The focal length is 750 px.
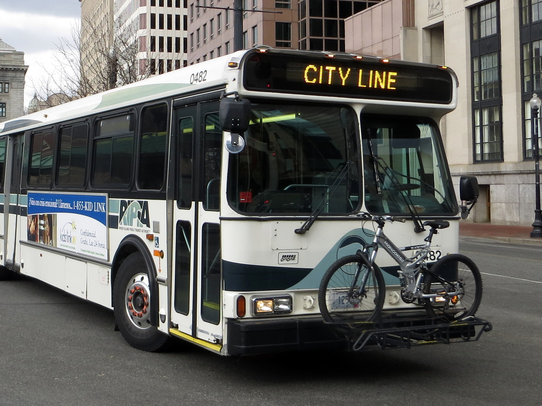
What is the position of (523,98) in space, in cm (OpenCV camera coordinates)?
(1186, -493, 3607)

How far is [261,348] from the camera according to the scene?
5.78 metres

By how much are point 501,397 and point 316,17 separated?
56.5m

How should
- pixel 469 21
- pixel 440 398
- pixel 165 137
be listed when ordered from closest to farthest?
pixel 440 398 → pixel 165 137 → pixel 469 21

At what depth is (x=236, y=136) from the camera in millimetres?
5826

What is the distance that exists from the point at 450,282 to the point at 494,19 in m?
34.3

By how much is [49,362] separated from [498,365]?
166 inches

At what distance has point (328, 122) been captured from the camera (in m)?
6.30

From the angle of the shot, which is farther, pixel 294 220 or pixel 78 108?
pixel 78 108

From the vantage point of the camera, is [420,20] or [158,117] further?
[420,20]

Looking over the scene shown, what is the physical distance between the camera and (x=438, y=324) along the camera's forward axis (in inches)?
242

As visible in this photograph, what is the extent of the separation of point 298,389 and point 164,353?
179 cm

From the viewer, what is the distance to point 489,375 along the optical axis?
6.75m

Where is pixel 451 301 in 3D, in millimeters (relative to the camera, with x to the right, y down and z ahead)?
(1542, 839, 6530)

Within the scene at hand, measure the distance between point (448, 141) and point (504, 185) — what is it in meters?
4.95

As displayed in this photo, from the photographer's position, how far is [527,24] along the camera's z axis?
117 ft

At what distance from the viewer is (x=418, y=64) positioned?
6816mm

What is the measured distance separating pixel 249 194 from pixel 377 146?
49.9 inches

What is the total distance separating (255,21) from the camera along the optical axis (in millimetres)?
64134

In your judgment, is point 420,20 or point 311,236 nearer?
point 311,236

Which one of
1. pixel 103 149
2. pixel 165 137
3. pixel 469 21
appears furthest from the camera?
pixel 469 21

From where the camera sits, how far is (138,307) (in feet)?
24.5

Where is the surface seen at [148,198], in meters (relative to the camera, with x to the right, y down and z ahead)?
(-1.20, -0.05, 7.33)
